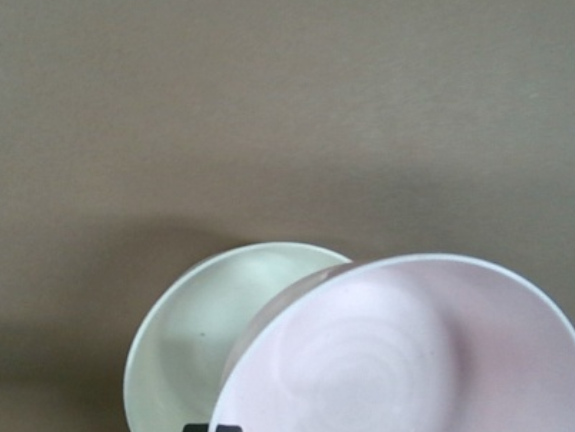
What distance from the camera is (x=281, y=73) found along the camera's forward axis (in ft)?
0.807

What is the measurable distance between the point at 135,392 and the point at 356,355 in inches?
3.63

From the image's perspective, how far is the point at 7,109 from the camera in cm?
21.8

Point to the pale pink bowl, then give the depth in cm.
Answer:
(421, 414), 19.5 cm

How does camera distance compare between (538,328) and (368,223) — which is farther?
(368,223)

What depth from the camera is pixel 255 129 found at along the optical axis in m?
0.246

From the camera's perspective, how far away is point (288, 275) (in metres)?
0.238

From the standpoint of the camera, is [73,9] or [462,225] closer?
[73,9]

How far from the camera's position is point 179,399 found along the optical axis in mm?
229

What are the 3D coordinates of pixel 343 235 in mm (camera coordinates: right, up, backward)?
(26, -9, -262)

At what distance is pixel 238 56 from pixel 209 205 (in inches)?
2.52

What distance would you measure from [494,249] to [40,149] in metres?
0.218

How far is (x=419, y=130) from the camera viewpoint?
0.874ft

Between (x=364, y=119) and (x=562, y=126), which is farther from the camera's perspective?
(x=562, y=126)

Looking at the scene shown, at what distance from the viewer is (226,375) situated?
0.153 meters

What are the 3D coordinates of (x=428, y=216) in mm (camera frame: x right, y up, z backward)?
(67, -1, -273)

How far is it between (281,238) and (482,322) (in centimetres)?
10.2

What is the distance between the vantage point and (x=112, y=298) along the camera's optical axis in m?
0.239

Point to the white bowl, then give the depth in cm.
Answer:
(192, 352), 23.3 cm
